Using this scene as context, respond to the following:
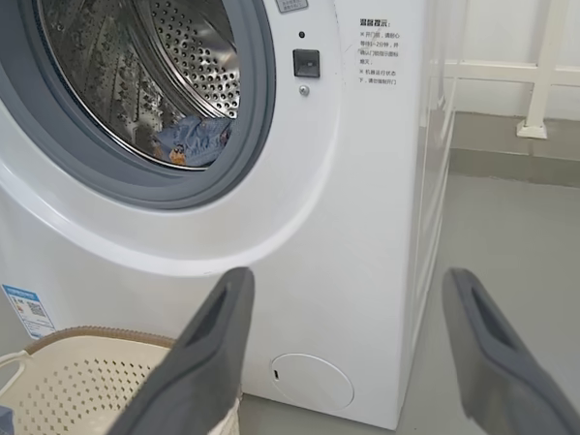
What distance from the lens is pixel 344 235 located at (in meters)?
0.41

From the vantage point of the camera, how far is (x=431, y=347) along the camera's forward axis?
66.0 centimetres

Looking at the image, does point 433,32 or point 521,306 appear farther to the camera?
point 521,306

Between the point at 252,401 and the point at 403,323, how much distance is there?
26.7cm

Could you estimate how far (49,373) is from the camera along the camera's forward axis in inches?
23.21

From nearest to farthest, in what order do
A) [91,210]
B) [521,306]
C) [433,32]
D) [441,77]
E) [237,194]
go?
1. [433,32]
2. [441,77]
3. [237,194]
4. [91,210]
5. [521,306]

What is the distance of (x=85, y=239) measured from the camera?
0.57 meters

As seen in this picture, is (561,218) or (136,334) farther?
(561,218)

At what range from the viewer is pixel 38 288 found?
25.60 inches

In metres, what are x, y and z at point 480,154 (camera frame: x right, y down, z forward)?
(0.406, -0.134, 0.985)

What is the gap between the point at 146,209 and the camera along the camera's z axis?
524 mm

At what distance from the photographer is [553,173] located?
0.94 m

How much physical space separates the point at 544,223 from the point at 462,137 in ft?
0.90

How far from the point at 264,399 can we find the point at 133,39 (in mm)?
582

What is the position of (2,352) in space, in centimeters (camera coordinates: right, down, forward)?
(-42.7, 20.1, 74.7)

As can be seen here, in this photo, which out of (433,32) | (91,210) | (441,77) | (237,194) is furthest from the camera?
(91,210)

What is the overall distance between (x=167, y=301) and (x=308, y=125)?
0.29 m

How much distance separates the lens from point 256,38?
365 millimetres

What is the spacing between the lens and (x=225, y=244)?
1.639 feet

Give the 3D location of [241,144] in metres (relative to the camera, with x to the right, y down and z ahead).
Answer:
(-0.042, -0.064, 0.422)

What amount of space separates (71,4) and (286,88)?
1.427 feet

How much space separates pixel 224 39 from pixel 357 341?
0.50m

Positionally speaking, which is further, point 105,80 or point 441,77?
point 105,80
